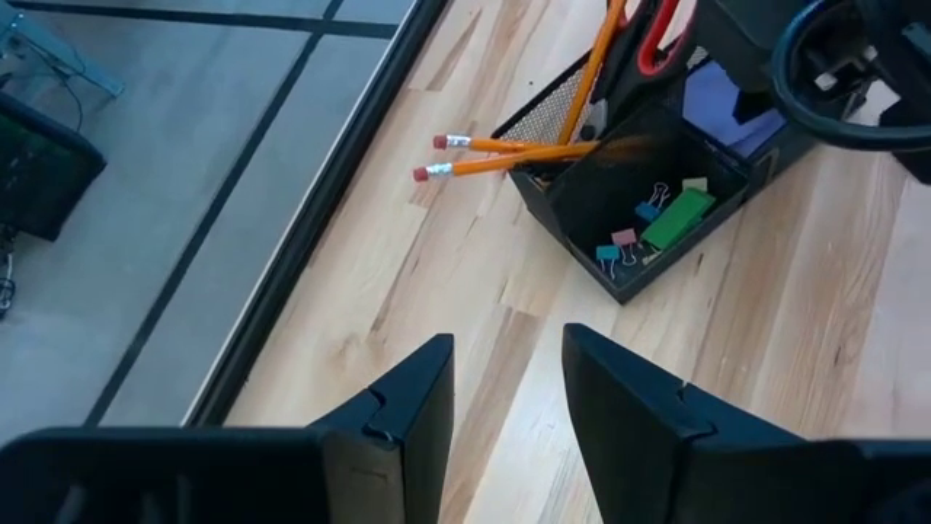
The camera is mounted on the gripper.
How far must the jaws travel forward to reach the level of the organizer located at [584, 195]? A rough figure will do.
=> Around 0.19 m to go.
Could you estimate how far the red-handled scissors is from the fingertips of the gripper? A rough figure will do.
=> 0.21 m in a straight line.
Left or right of the claw is the organizer located at [584, 195]?
=> Right!
